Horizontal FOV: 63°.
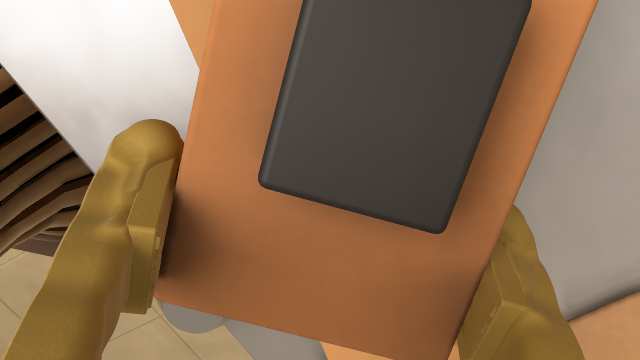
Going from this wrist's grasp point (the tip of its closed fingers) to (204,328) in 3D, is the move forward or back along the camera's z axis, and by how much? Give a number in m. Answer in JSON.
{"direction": "forward", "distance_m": 0.073}

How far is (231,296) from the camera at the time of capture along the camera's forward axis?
11.6 centimetres

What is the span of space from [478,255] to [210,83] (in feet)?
0.219

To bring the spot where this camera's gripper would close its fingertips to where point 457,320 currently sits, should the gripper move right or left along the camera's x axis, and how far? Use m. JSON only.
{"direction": "right", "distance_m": 0.030}

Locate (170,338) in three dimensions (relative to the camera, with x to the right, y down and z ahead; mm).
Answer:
(-368, 390, 1279)

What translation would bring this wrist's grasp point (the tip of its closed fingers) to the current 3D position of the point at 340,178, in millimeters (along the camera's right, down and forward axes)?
(3, -8, -44)

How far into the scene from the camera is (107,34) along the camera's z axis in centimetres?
18.1

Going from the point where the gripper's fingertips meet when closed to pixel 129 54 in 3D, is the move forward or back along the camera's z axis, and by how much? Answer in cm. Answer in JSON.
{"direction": "forward", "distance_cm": 4.8}

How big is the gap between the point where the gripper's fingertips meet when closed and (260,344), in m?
0.132

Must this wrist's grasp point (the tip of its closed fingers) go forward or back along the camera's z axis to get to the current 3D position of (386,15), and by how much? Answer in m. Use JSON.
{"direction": "back", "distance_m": 0.052}

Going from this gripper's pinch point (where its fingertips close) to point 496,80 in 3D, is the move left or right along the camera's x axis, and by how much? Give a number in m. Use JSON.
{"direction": "right", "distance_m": 0.029}

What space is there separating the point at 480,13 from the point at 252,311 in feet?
0.254

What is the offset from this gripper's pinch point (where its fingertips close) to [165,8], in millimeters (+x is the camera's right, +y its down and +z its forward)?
(-53, -66, 41)

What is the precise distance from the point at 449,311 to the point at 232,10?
0.258ft

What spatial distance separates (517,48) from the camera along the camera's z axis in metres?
0.099

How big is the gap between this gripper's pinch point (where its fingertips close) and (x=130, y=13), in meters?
0.101

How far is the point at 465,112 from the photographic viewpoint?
8.8 cm

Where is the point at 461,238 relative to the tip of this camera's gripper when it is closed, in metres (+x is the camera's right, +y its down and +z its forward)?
(0.030, 0.004, -0.024)

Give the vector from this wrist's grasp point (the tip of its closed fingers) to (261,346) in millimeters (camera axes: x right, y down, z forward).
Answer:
(-28, 70, 109)

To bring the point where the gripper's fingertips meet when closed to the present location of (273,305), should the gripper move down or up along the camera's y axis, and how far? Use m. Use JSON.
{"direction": "down", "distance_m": 0.020}
